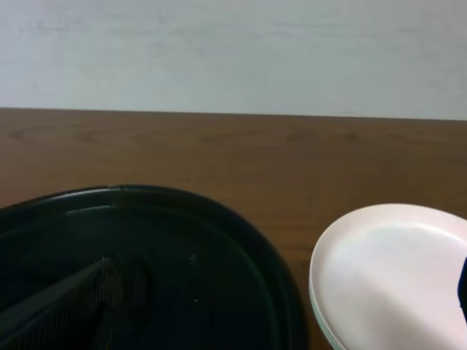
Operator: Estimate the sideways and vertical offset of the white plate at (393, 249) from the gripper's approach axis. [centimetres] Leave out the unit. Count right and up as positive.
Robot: [10.4, -14.1]
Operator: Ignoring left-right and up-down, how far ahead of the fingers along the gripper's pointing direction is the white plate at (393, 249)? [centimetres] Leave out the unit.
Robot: 19.2
